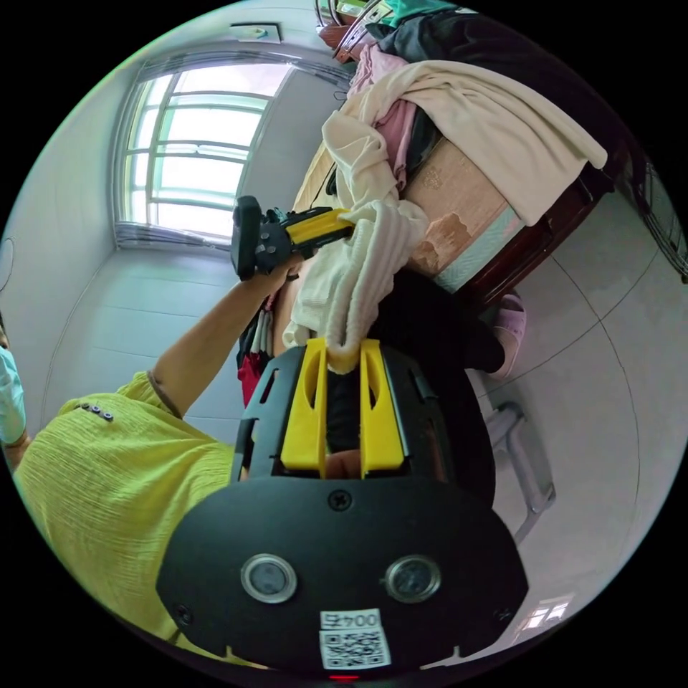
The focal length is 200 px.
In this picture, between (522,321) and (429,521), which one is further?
(522,321)

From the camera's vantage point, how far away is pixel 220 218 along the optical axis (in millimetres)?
2373

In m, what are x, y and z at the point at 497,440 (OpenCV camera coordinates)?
(0.582, 0.340, 0.614)

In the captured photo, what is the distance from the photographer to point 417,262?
16.74 inches

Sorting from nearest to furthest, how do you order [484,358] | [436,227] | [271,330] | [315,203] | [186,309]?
[436,227], [484,358], [315,203], [271,330], [186,309]

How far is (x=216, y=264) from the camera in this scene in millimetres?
2682

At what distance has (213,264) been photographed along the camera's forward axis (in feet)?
8.70

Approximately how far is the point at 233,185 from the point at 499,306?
3.41m

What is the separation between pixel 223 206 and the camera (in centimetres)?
222.1

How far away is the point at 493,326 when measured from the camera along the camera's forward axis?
2.468ft

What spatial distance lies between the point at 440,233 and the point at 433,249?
0.139 ft

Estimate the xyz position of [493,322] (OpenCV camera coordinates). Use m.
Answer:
(0.653, -0.132, 0.760)

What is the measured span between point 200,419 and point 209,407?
0.562 ft

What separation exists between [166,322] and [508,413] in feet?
11.03

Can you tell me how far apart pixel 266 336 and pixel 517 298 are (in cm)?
158.0

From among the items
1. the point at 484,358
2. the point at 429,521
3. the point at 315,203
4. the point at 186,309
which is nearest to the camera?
the point at 429,521

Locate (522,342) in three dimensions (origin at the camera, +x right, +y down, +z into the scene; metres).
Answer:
(0.756, -0.044, 0.676)

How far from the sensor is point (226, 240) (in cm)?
262.8

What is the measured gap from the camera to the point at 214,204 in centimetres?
214.5

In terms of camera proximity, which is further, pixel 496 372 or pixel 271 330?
pixel 271 330

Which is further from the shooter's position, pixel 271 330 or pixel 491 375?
pixel 271 330

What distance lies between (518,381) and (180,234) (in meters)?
4.25

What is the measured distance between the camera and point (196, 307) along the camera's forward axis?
2260mm
